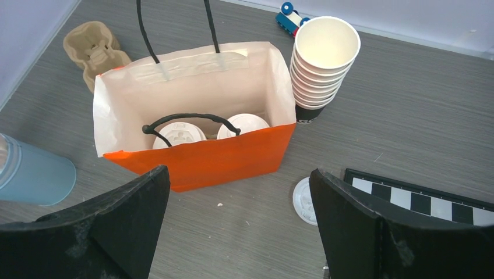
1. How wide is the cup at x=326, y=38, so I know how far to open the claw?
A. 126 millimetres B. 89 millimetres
B
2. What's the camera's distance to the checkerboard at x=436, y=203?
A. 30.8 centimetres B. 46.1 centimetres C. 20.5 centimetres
B
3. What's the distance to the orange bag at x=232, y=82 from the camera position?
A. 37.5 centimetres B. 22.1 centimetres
A
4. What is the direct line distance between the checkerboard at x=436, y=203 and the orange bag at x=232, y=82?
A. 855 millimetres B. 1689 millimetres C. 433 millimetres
C
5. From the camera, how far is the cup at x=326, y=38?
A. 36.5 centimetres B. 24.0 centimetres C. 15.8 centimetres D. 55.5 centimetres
A
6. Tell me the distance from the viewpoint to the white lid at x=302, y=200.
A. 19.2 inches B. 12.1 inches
A
